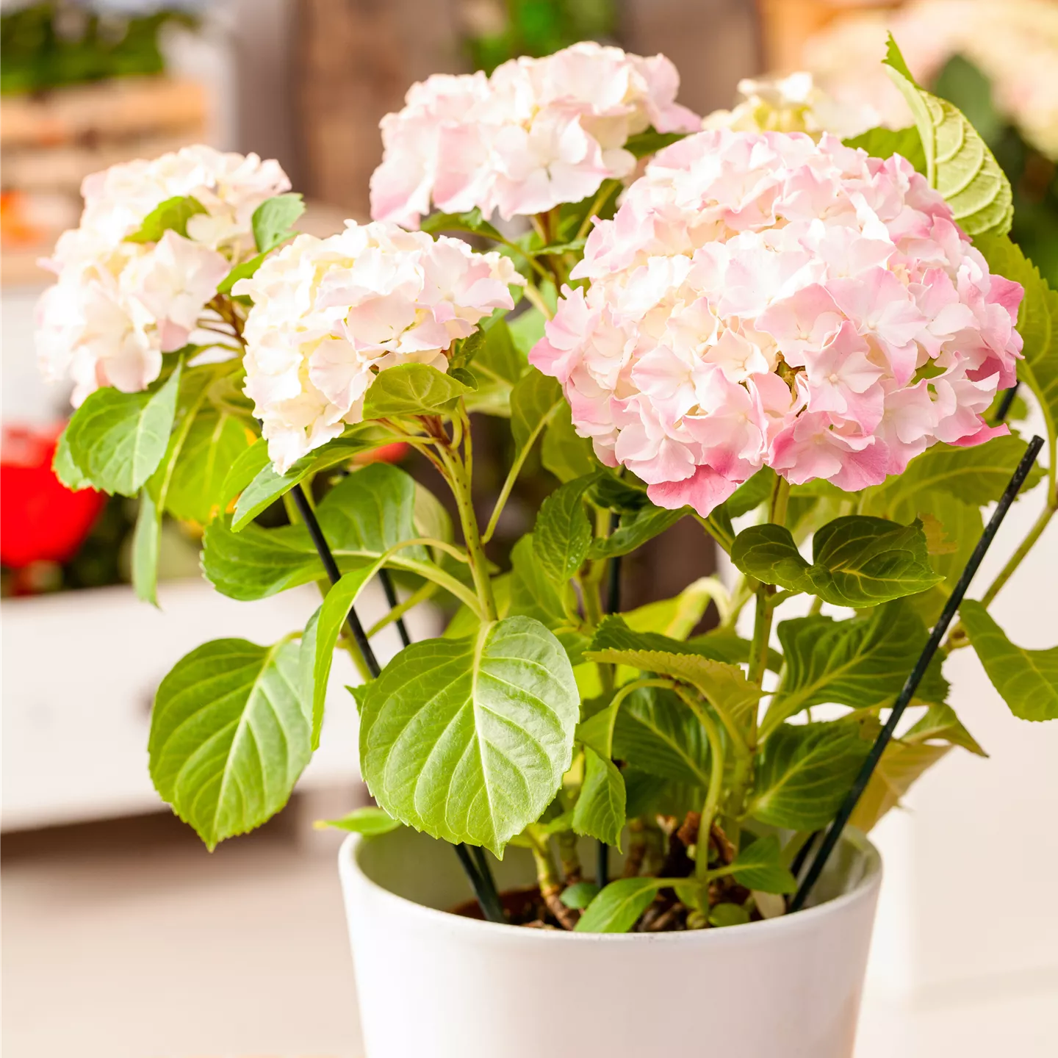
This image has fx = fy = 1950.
<question>Quick sanity check: the black support stake at (916,675) more than 1 m out from the camera?</question>
<answer>No.</answer>
<question>Depth of the green leaf at (472,731) from the viewer?</question>
<answer>0.609 m.</answer>
<question>quick q: the pink hydrangea flower head at (780,319) farther from cam than the white hydrangea flower head at (521,134)?</question>
<answer>No.</answer>
<question>If I'm looking through this camera, how far away is the plant pot rim?</question>
<answer>0.615 m.</answer>
<question>What's the depth to the spot at (648,765)?</question>
<answer>0.675 m.</answer>
<question>For this image, determine the depth of the spot at (241,732).</question>
<answer>0.684 m.</answer>
